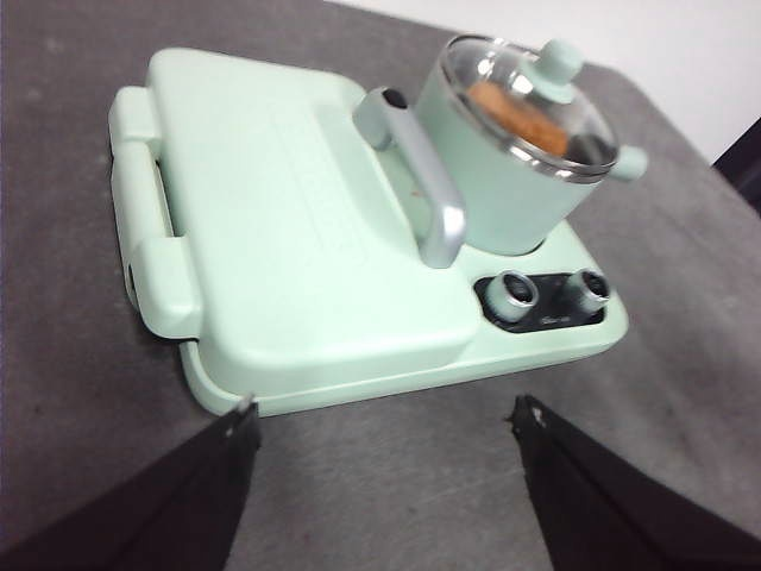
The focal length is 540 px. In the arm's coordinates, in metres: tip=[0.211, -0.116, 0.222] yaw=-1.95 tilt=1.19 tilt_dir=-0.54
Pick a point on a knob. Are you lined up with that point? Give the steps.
Knob: at (511, 292)
Going straight down, the gripper lands: below the picture
Error right in the picture ≈ 0.136 m
Error up in the picture ≈ 0.197 m
Picture right, in the arm's axes = (cos(yaw), sin(yaw)) = (cos(-1.95), sin(-1.95)) = (-0.370, -0.929)
Picture up, in the arm's axes = (-sin(yaw), cos(yaw)) = (0.929, -0.370)
Move = error right × picture right + error up × picture up = 0.136 × (-0.370, -0.929) + 0.197 × (0.929, -0.370) = (0.133, -0.199) m
Target = tip + move = (0.211, -0.116) + (0.133, -0.199) = (0.344, -0.315) m
Distance to move = √(0.133² + (-0.199)²) = 0.239 m
Lined up (within 0.02 m)? 0.239 ≥ 0.02, so no
